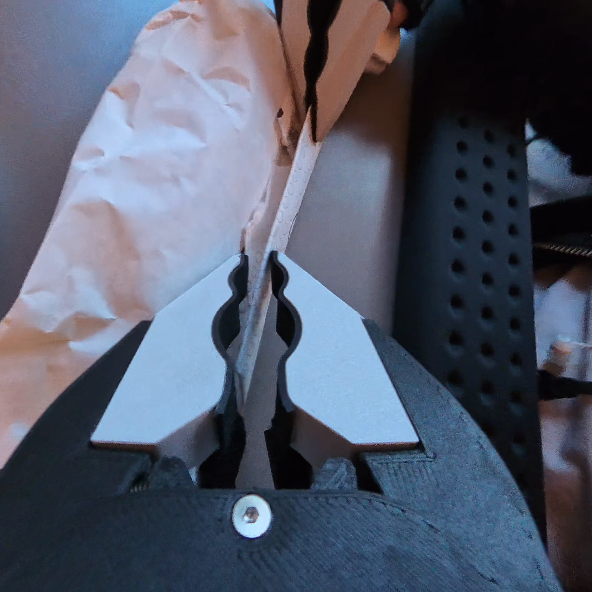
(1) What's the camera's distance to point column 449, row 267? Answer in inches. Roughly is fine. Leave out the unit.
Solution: 8
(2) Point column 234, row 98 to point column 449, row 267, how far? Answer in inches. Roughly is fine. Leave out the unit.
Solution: 6
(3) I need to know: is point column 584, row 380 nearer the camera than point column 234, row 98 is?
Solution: No
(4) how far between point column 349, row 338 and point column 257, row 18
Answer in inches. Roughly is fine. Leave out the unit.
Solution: 7
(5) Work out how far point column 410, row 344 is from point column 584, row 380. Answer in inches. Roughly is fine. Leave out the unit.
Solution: 5
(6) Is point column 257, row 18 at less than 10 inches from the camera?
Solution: Yes
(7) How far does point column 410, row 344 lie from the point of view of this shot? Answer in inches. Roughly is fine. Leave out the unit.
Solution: 7
